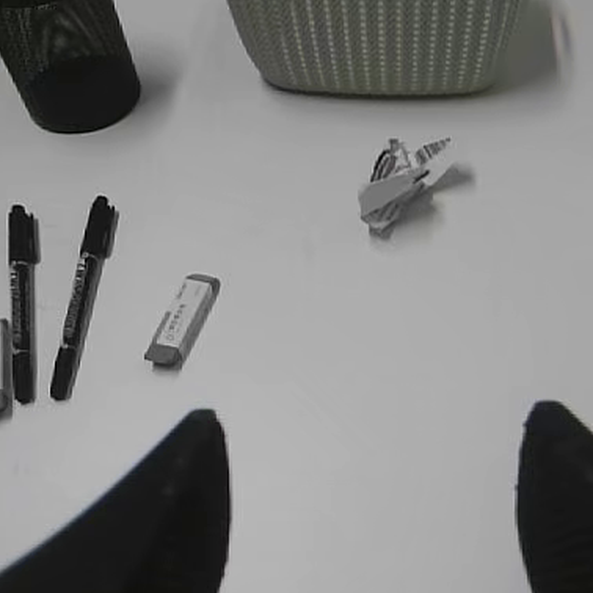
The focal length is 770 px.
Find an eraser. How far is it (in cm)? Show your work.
Pixel: (182, 317)
Edges: (165, 312), (201, 330)
Size in the image = sqrt((201 - 165)**2 + (330 - 312)**2) = 40 px
True size ~ 2.1 cm
Distance from the camera = focal length * true size / size in the image = 770 * 2.1 / 40 = 40.4 cm
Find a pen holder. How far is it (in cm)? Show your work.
Pixel: (55, 40)
Edges: (0, 55), (117, 16)
Size in the image = sqrt((117 - 0)**2 + (55 - 16)**2) = 123 px
True size ~ 7.4 cm
Distance from the camera = focal length * true size / size in the image = 770 * 7.4 / 123 = 46.3 cm
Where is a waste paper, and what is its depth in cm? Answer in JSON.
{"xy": [402, 184], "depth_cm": 43.3}
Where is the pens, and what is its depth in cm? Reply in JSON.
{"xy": [24, 312], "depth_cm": 41.1}
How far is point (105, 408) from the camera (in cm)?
38.0
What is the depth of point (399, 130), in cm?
50.0
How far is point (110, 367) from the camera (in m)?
0.394
